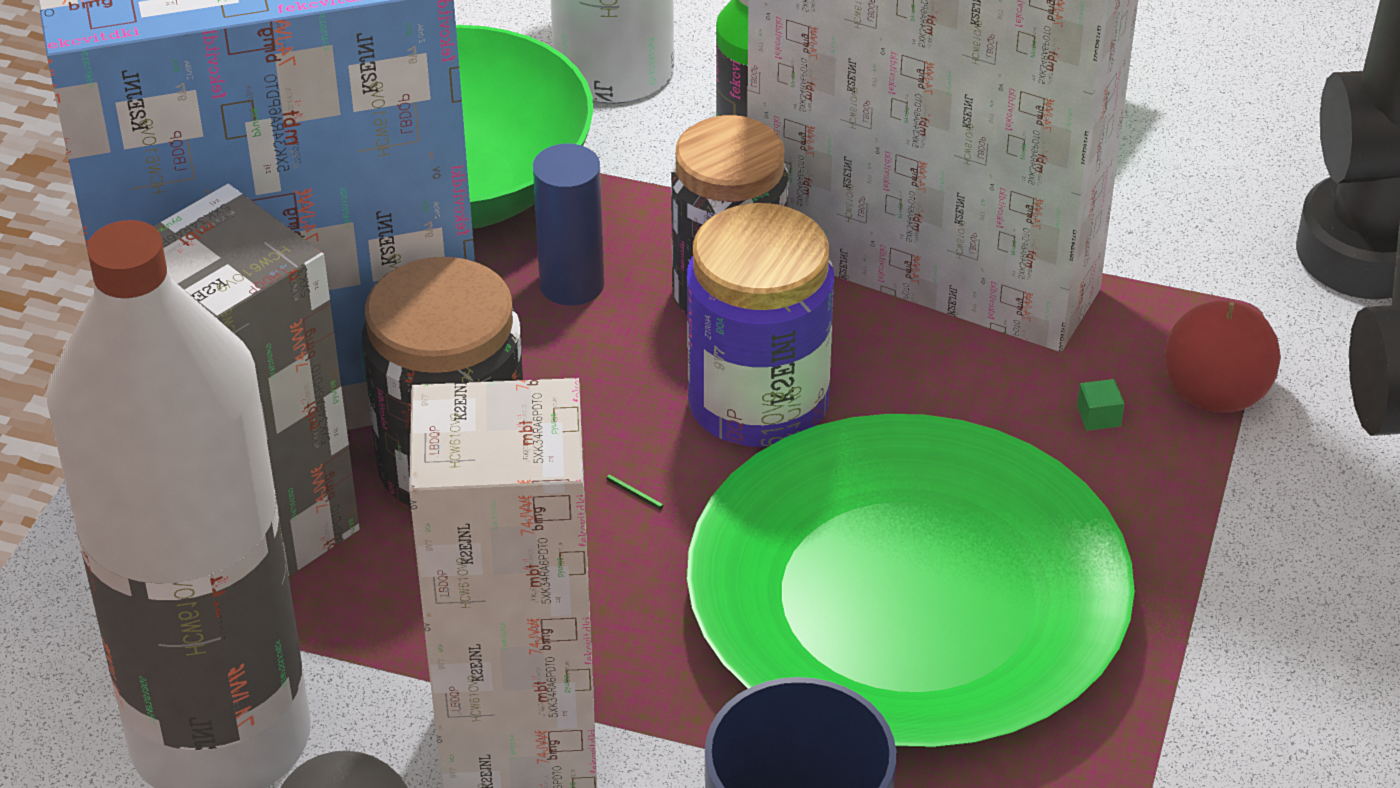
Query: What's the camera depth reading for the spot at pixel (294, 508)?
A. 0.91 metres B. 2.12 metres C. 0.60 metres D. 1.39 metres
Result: D
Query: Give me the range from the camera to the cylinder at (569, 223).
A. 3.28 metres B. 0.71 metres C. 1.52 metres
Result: C
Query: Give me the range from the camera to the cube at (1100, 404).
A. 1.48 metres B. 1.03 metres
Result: A
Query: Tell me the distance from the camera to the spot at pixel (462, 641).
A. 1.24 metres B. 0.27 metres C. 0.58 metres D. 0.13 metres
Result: A
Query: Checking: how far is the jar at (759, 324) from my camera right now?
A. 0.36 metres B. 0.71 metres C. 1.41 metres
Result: C
